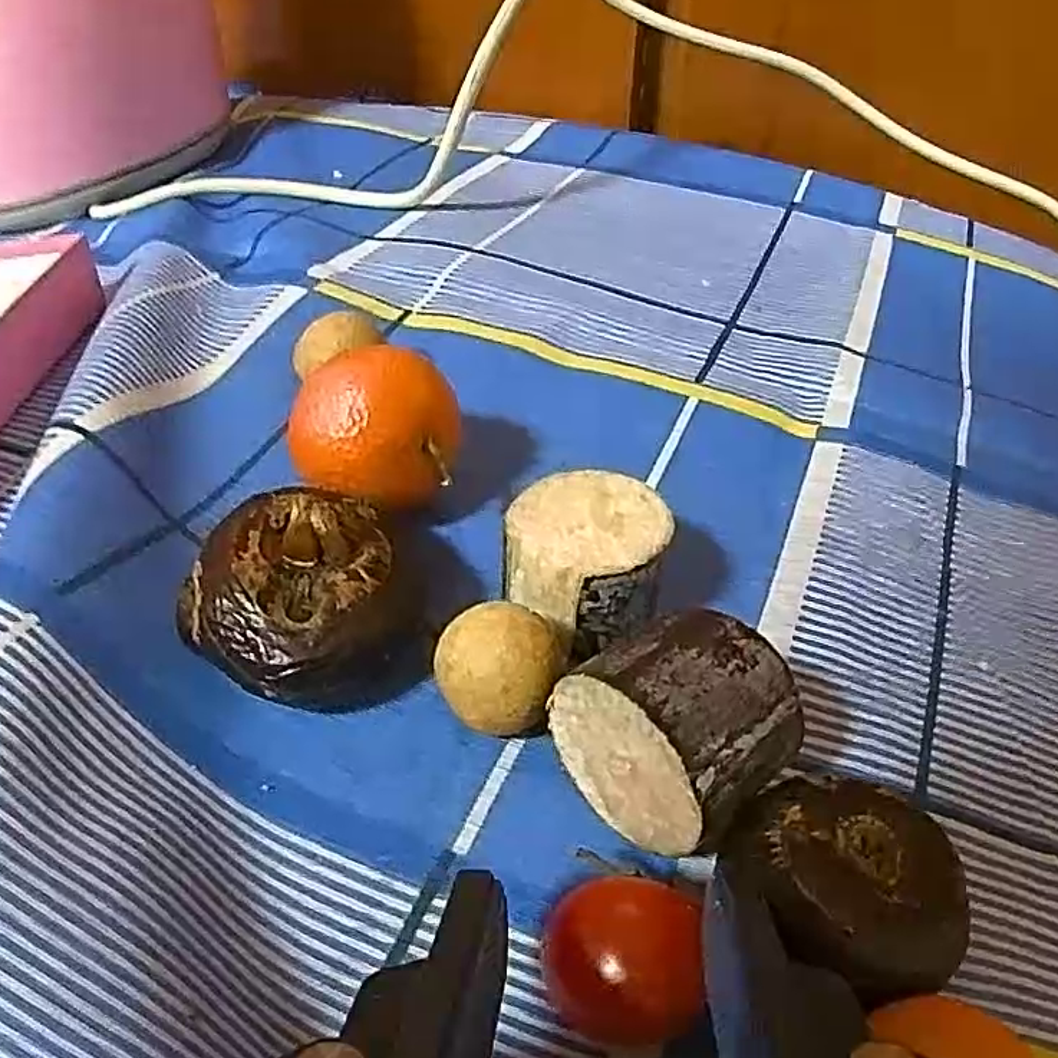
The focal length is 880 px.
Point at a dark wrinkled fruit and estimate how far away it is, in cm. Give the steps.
Location: (299, 600)
Opposite edges: (241, 683), (369, 502)
Size in pixels = sqrt((369 - 241)**2 + (683 - 502)**2) = 222 px
True size ~ 4.2 cm
Distance = focal length * true size / size in pixels = 880 * 4.2 / 222 = 16.6 cm
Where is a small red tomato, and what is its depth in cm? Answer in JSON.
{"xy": [618, 938], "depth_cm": 12.1}
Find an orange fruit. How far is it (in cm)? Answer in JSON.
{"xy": [378, 419], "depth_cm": 17.7}
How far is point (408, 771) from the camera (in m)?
0.158
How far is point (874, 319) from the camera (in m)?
0.279
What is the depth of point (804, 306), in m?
0.279
